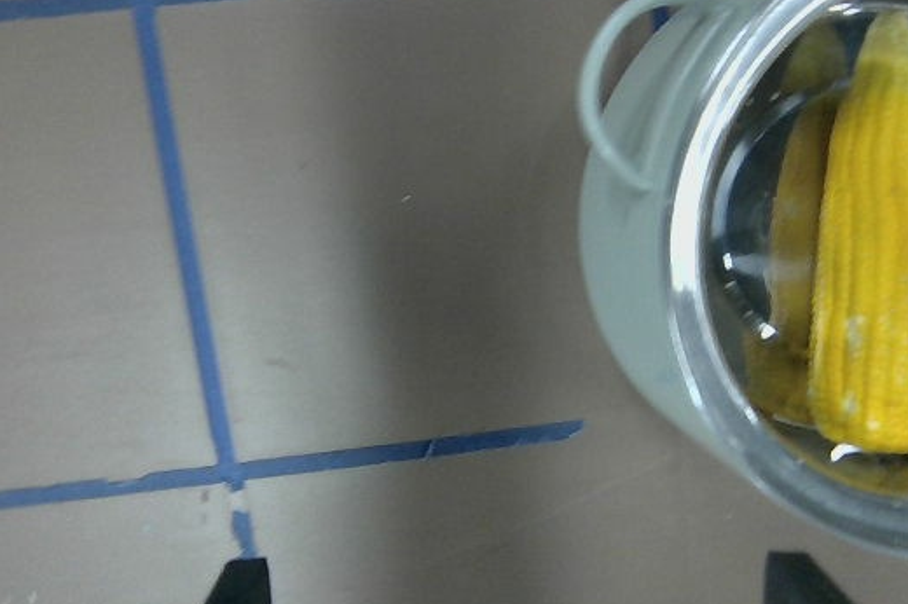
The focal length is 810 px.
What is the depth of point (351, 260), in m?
0.40
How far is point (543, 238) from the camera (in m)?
0.41
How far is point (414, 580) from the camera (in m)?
0.43
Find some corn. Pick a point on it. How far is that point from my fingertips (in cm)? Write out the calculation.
Where the fingertips would meet: at (511, 574), depth ≈ 16.0 cm
Corn: at (880, 297), depth ≈ 32.4 cm
Ahead = object depth - fingertip depth = 32.4 - 16.0 = 16.4 cm
Right of the fingertips ≈ 16.1 cm
Down from the fingertips ≈ -5.2 cm
Total distance = √(ahead² + right² + down²) = √(16.4² + 16.1² + (-5.2)²) = 23.6 cm
